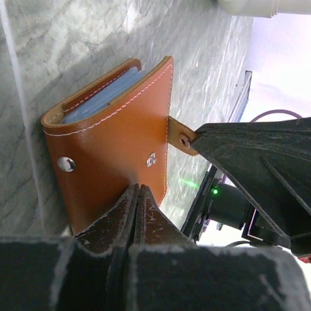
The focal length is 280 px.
the credit cards seen at 100,97 L-R distance from jaws (cm; use signs: + is right) ... -1.5
fingers to the credit cards seen at 100,97 forward along the gripper's axis (cm) ... 1.3
